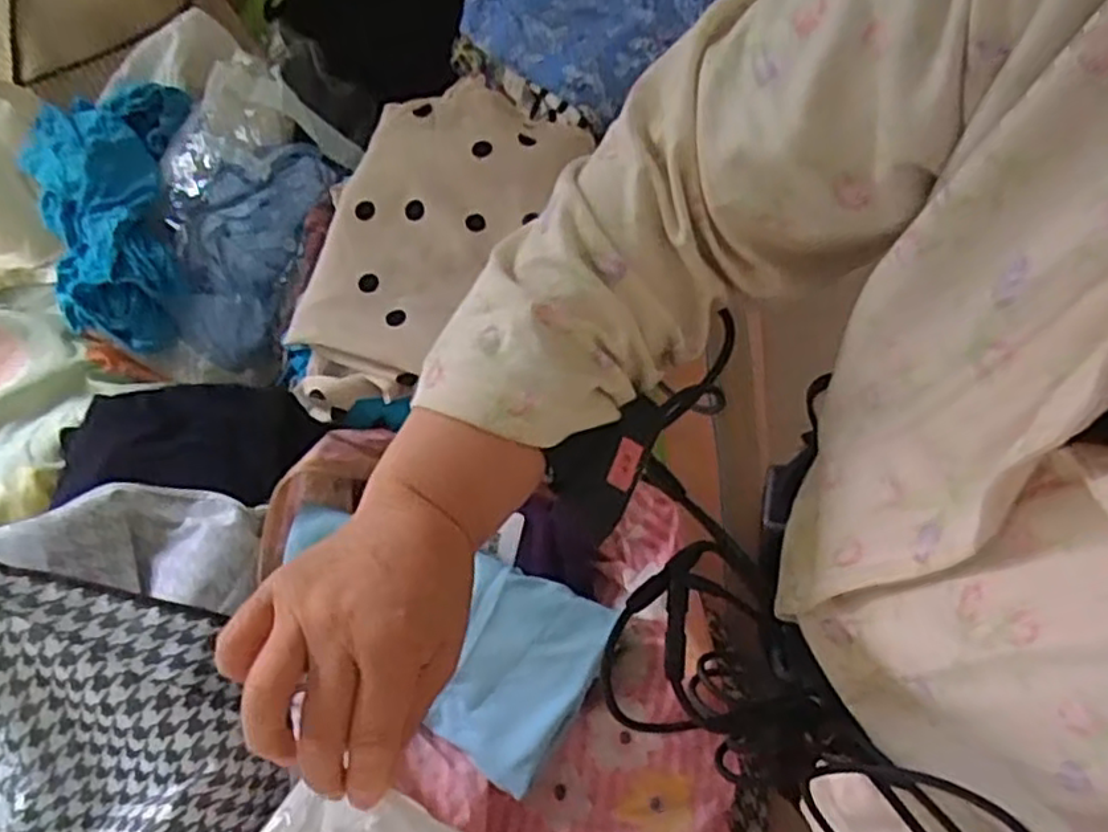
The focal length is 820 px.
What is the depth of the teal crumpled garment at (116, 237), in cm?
78.8
